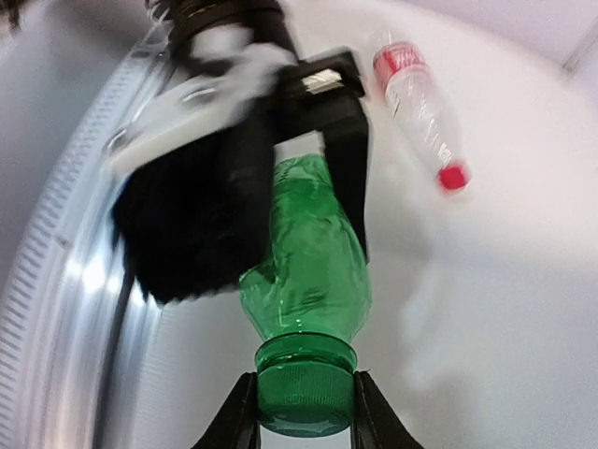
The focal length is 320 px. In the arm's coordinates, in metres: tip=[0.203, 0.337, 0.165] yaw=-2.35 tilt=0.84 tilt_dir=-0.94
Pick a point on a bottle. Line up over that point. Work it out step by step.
Bottle: pixel (422, 114)
Where the gripper would land: (304, 387)
Error right in the picture ≈ 0.166 m
Error up in the picture ≈ 0.251 m
Picture right, in the arm's axes = (cos(yaw), sin(yaw)) = (cos(-2.35), sin(-2.35)) = (-0.703, -0.711)
Picture up, in the arm's axes = (-sin(yaw), cos(yaw)) = (0.711, -0.703)
Move = error right × picture right + error up × picture up = 0.166 × (-0.703, -0.711) + 0.251 × (0.711, -0.703) = (0.062, -0.294) m
New position = tip + move = (0.203, 0.337) + (0.062, -0.294) = (0.265, 0.043) m
Length of the move = √(0.062² + (-0.294)²) = 0.300 m
Lined up already (within 0.02 m)? 0.300 ≥ 0.02, so no
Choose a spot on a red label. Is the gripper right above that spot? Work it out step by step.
Red label: pixel (397, 56)
Where the gripper would land: (304, 387)
Error right in the picture ≈ 0.137 m
Error up in the picture ≈ 0.317 m
Picture right, in the arm's axes = (cos(yaw), sin(yaw)) = (cos(-2.35), sin(-2.35)) = (-0.703, -0.711)
Picture up, in the arm's axes = (-sin(yaw), cos(yaw)) = (0.711, -0.703)
Move = error right × picture right + error up × picture up = 0.137 × (-0.703, -0.711) + 0.317 × (0.711, -0.703) = (0.129, -0.320) m
New position = tip + move = (0.203, 0.337) + (0.129, -0.320) = (0.332, 0.017) m
Length of the move = √(0.129² + (-0.320)²) = 0.345 m
Lined up (within 0.02 m)? 0.345 ≥ 0.02, so no
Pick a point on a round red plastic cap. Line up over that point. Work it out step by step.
Round red plastic cap: pixel (453, 178)
Where the gripper would land: (304, 387)
Error right in the picture ≈ 0.173 m
Error up in the picture ≈ 0.161 m
Picture right, in the arm's axes = (cos(yaw), sin(yaw)) = (cos(-2.35), sin(-2.35)) = (-0.703, -0.711)
Picture up, in the arm's axes = (-sin(yaw), cos(yaw)) = (0.711, -0.703)
Move = error right × picture right + error up × picture up = 0.173 × (-0.703, -0.711) + 0.161 × (0.711, -0.703) = (-0.007, -0.236) m
New position = tip + move = (0.203, 0.337) + (-0.007, -0.236) = (0.196, 0.101) m
Length of the move = √((-0.007)² + (-0.236)²) = 0.236 m
Lined up already (within 0.02 m)? 0.236 ≥ 0.02, so no
